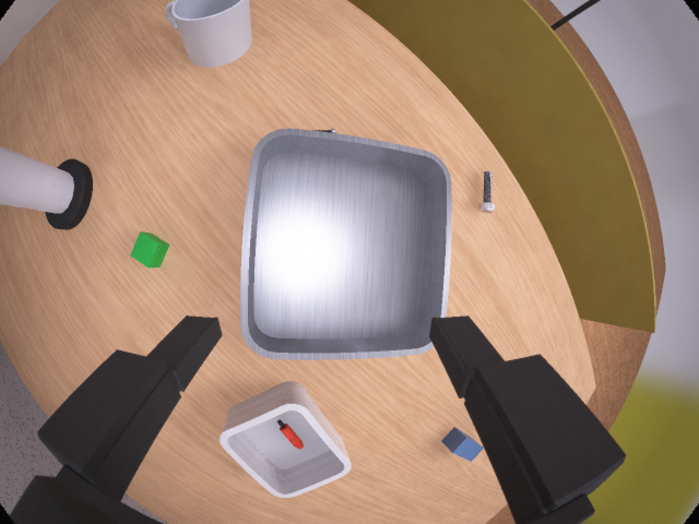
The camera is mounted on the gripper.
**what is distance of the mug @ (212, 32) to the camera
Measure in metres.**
Maybe 0.178 metres.

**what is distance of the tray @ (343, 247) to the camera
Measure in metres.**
Maybe 0.279 metres.

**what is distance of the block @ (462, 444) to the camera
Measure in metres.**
Maybe 0.296 metres.

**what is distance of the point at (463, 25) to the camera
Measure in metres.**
Maybe 0.355 metres.

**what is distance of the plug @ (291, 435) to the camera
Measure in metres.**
Maybe 0.257 metres.

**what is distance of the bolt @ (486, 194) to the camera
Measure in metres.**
Maybe 0.312 metres.

